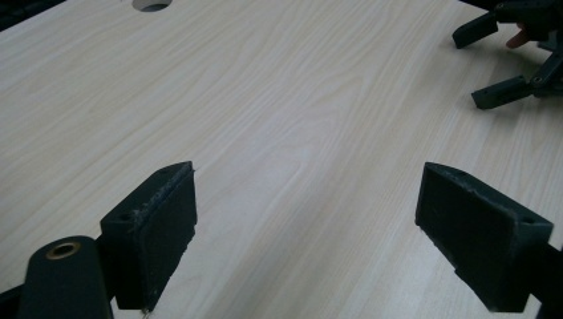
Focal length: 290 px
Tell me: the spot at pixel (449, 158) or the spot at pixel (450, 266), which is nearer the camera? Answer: The spot at pixel (450, 266)
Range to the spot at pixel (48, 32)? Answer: 0.329 meters
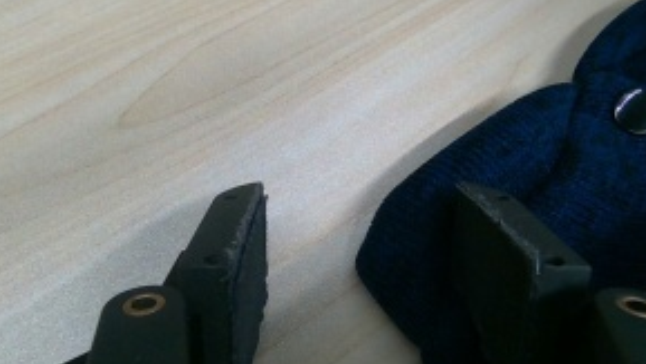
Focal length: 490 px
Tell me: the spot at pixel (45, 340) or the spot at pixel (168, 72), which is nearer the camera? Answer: The spot at pixel (45, 340)
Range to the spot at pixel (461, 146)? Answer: 0.101 meters
